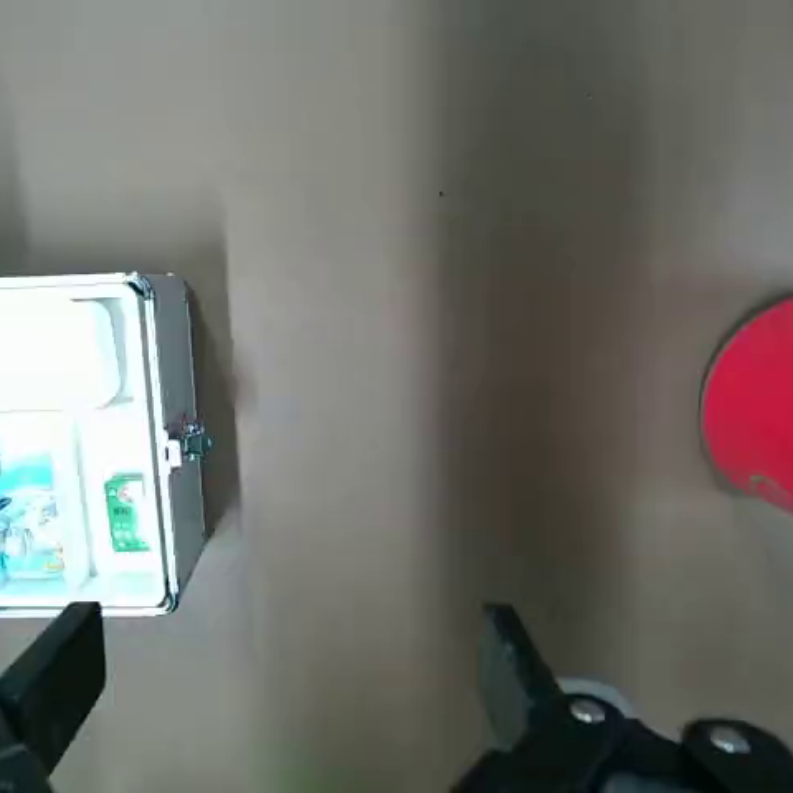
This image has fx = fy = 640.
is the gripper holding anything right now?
No, nothing between the jaws.

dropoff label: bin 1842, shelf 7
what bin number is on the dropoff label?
1842

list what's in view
Open-looking case with white trays and small packets, red round object, black gripper fingers, brownish-grey surface.

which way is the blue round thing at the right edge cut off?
It's red, not blue; cut off on its right side.

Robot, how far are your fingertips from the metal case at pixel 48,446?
389 mm.

